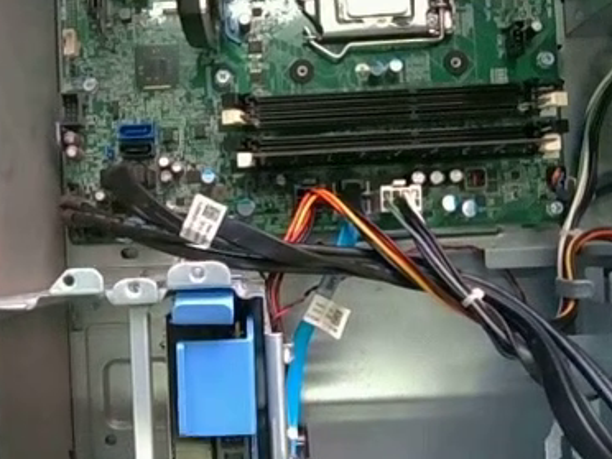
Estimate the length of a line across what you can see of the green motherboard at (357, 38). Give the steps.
Physical size ≈ 24.3 cm
Edge pixels: (61, 38), (555, 38)
Size in pixels = 555 − 61 = 494 px
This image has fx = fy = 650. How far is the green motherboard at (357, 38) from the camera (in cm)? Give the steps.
Distance from the camera = focal length × physical size / size in pixels = 650 × 24.3 / 494 = 32.0 cm
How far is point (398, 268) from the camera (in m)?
0.264
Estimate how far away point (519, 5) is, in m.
0.317
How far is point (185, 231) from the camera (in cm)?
25.6
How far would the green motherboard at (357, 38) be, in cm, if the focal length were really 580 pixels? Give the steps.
Distance from the camera = focal length × physical size / size in pixels = 580 × 24.3 / 494 = 28.5 cm
